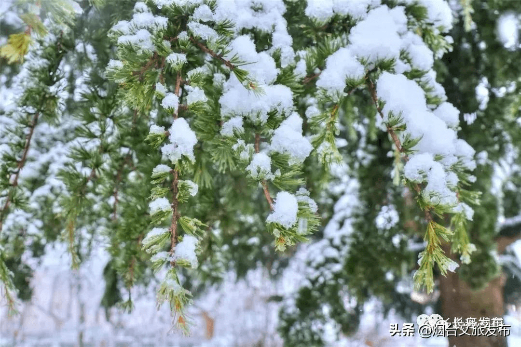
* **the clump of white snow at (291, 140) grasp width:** 6 centimeters
